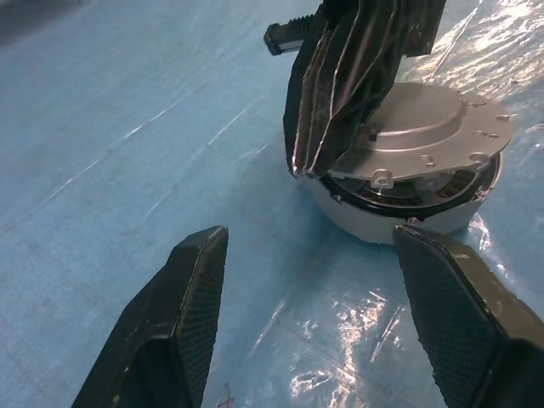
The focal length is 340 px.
How far is the point at (74, 336) located from the silver lid @ (419, 128)? A rough figure will do. Write numbers in words.
eight inches
Estimate depth: the point at (74, 336). A rough figure will do. Write numbers in words.
seven inches
Could you work out the distance between the point at (473, 55) and the point at (172, 354)? A rough figure will do. Write numbers in words.
twelve inches
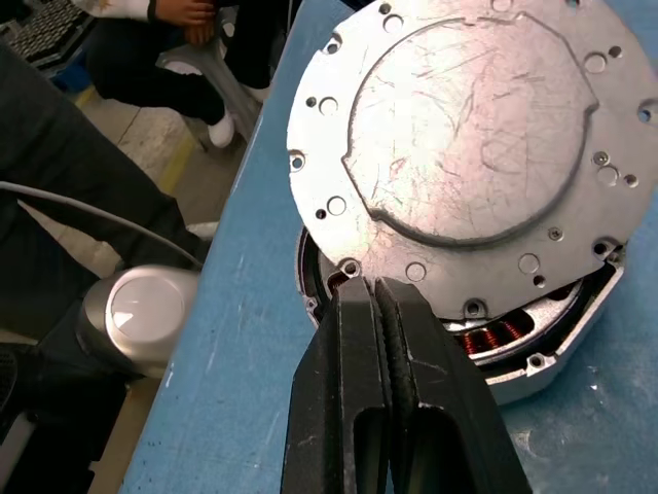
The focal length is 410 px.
How far is the motor housing @ (555, 351) located from the lid @ (463, 135)? A rough figure will do. Write numbers in words.
two inches
Estimate depth: the motor housing @ (555, 351). A rough figure will do. Write numbers in words.
four inches
Could you work out the distance between the point at (262, 164) and the point at (245, 363)? A rough figure will do. Write numbers in words.
five inches
